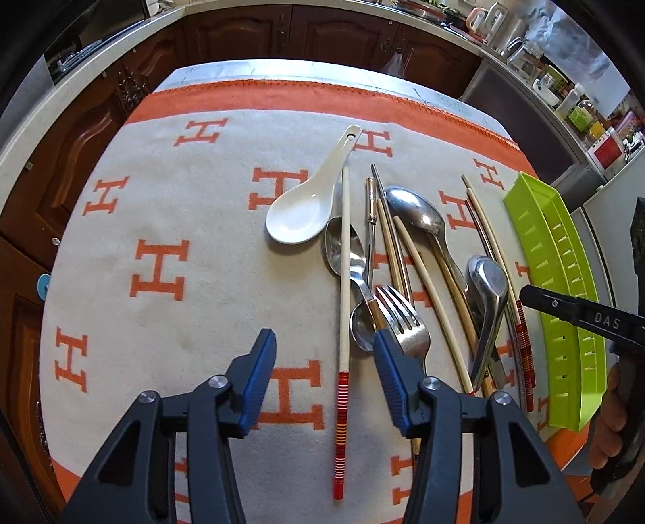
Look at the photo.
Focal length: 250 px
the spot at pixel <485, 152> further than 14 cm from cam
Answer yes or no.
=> Yes.
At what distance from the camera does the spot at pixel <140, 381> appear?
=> Approximately 11.6 cm.
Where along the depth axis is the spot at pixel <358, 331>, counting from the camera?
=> Approximately 14.3 cm.
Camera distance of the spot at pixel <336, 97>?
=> Approximately 25.1 cm.
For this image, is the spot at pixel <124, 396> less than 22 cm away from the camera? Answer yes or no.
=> Yes.
